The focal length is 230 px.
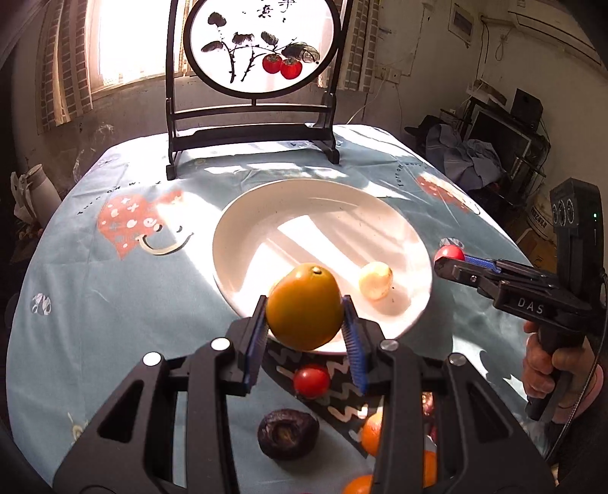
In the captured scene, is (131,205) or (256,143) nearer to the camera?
(131,205)

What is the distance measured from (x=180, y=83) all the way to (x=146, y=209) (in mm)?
822

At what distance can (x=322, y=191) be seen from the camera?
347 mm

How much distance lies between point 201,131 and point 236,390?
0.479m

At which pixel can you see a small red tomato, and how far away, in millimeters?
(311, 381), 157 millimeters

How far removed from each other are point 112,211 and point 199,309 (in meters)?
0.232

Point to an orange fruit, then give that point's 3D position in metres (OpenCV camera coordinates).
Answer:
(304, 306), at (0.000, 0.028, 0.098)

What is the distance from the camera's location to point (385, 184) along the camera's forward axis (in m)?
0.425

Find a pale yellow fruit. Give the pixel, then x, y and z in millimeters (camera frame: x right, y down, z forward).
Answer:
[375, 281], at (71, 40, 223)

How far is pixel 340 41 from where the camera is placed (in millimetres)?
342

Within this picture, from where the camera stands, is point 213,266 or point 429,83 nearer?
point 213,266

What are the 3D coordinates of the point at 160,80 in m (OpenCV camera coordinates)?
(-0.616, -0.689, 0.681)

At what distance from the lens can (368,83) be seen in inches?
33.90

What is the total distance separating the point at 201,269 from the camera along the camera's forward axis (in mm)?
244

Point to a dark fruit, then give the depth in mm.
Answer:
[287,433], 125 mm

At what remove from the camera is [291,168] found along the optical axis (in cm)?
43.0

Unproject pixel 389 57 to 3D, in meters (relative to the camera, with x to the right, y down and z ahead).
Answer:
(0.465, -0.997, 0.916)

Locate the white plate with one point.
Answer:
(304, 202)

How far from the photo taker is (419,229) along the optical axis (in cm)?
34.3

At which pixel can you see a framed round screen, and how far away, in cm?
(262,46), 32.5 cm

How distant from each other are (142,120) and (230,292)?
103.8 centimetres

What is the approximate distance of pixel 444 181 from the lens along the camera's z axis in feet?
1.635

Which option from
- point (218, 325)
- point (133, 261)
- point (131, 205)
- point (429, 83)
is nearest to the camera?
point (218, 325)
